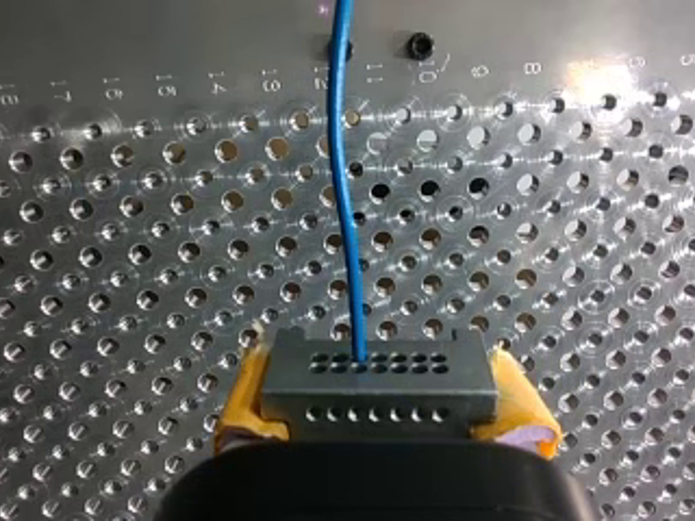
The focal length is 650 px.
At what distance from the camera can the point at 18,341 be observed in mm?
284

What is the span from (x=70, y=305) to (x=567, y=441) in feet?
0.754

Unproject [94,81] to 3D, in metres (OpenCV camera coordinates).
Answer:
(-0.096, -0.068, 0.254)

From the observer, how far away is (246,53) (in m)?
0.251

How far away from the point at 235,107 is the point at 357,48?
0.170 feet

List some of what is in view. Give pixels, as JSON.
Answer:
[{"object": "connector", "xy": [378, 376]}]

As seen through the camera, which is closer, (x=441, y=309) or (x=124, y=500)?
(x=441, y=309)

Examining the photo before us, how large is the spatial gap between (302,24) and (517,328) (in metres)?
0.152

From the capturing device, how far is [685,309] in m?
0.278

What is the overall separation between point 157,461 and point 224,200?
12.6 centimetres

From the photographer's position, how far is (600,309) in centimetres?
27.9

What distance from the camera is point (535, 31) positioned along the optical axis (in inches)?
9.74

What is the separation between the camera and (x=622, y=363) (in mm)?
287

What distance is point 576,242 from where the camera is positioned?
0.886 ft

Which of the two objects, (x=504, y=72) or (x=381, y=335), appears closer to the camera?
(x=504, y=72)

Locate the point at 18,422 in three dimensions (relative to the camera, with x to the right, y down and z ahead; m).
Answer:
(-0.146, 0.072, 0.295)

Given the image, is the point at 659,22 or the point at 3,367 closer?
the point at 659,22

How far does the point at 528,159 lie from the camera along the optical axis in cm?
26.1
